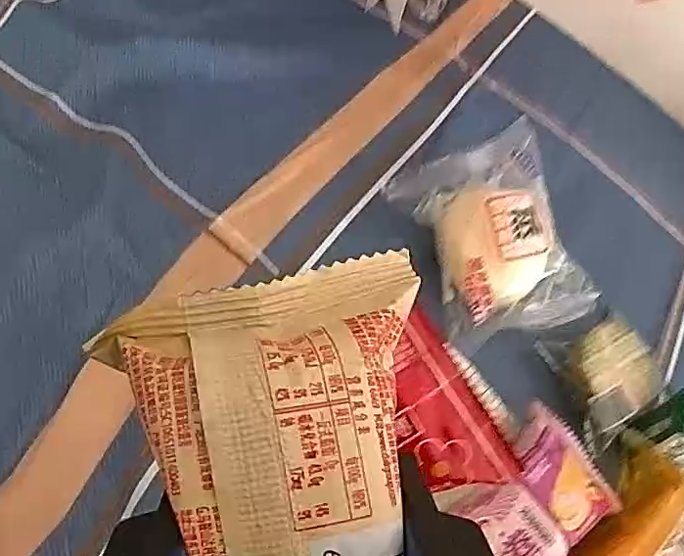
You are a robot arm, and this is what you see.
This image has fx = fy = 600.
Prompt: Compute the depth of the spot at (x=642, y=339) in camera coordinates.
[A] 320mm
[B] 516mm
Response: A

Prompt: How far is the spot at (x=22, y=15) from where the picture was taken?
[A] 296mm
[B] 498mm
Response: A

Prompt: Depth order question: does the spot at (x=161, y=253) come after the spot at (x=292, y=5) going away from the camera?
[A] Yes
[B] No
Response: B

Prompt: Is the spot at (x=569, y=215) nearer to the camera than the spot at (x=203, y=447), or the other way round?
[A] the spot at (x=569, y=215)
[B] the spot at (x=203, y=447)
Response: B

